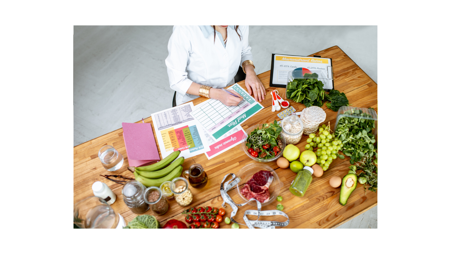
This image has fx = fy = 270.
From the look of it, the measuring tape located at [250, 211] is 0.893 metres from the camera.
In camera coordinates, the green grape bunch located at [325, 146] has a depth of 0.984 metres.
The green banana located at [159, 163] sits 0.977 metres from the camera.
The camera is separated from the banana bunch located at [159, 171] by 0.959 metres.
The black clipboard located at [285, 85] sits 1.240 metres from the camera.
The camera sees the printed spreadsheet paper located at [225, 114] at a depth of 1.148 metres.
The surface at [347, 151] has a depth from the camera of 0.993 metres.
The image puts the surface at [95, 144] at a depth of 1.078 metres.
